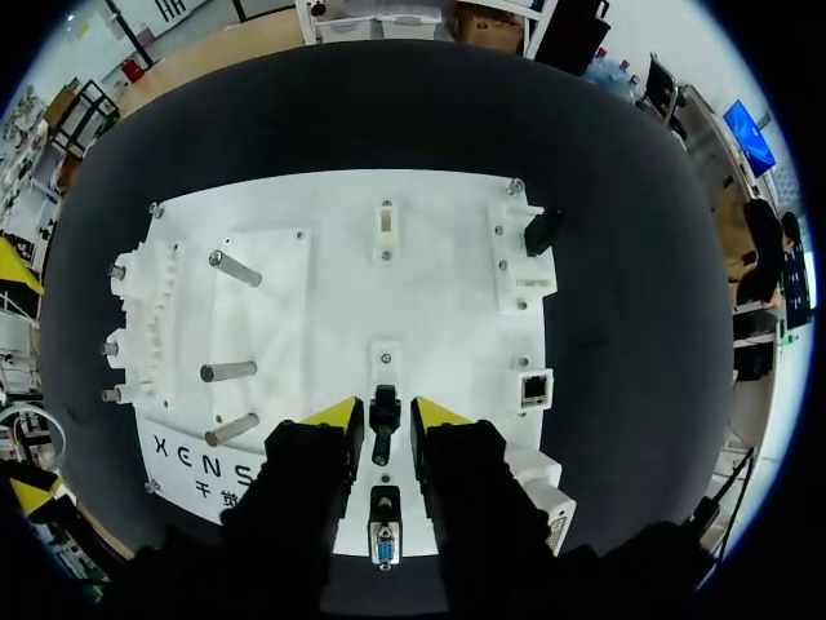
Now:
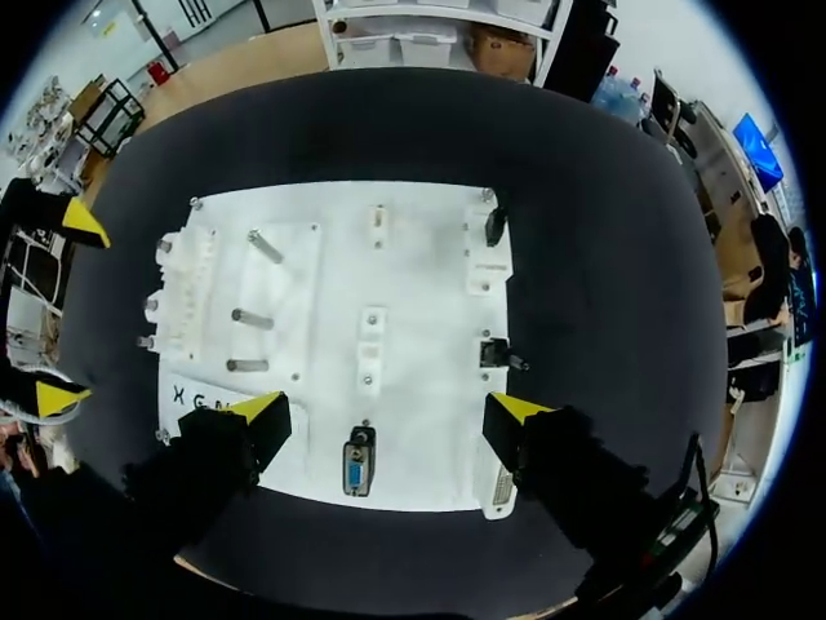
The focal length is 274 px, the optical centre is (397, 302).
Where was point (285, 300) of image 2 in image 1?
[270, 335]
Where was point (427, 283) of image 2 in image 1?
[452, 304]
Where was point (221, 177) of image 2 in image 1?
[184, 176]
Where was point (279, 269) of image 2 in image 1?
[258, 294]
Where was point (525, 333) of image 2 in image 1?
[562, 355]
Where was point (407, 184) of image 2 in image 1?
[415, 174]
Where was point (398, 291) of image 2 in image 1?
[415, 316]
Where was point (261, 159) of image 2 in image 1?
[230, 151]
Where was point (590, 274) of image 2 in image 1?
[622, 280]
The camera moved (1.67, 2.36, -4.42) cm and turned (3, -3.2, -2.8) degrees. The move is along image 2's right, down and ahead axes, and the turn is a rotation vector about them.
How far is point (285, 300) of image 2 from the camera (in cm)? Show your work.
Match in image 1: (270, 335)
Lens distortion: too large to triangulate
Estimated depth ≈ 18.6 cm
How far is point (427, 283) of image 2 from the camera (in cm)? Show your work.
Match in image 1: (452, 304)
Lens distortion: small
With the camera's turn undone = (452, 304) rotated by (-3, 3.2, 2.8) degrees = (468, 322)
Shift in x = 468 − 427 = 41 px
Pixels from centre = 468 − 397 = 71 px
Depth = (focal length × move right − pixels from centre × move ahead) / shift = (274 × 1.67 − 71 × (-4.42)) / 41 = (457.58 − (-313.82)) / 41 = 771.4 / 41 = 18.8 cm
